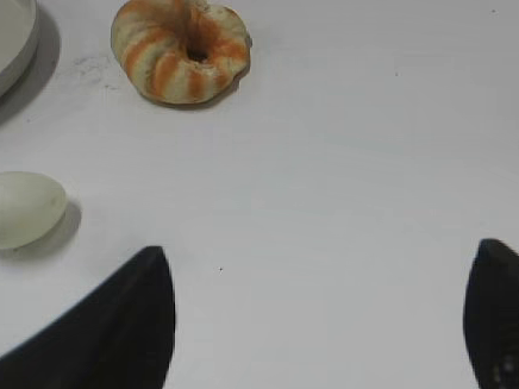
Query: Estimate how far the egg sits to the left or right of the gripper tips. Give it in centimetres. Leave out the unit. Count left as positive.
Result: +17.1
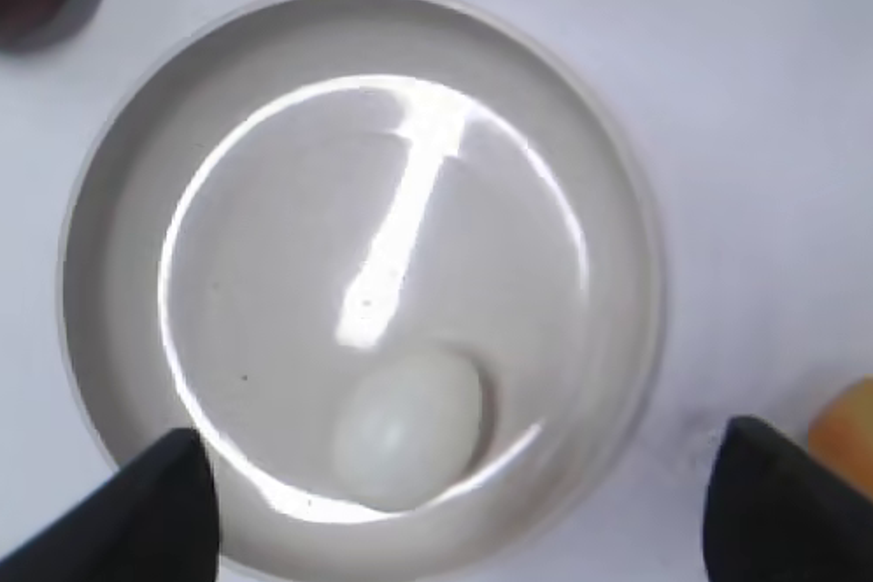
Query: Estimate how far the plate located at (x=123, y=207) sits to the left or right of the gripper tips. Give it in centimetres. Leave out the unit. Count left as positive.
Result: +12.6
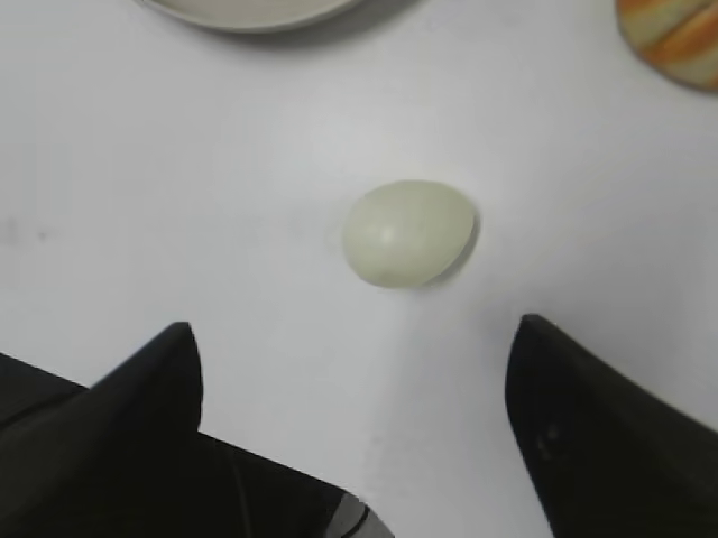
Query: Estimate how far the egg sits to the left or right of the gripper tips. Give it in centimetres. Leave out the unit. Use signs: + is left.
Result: -2.3
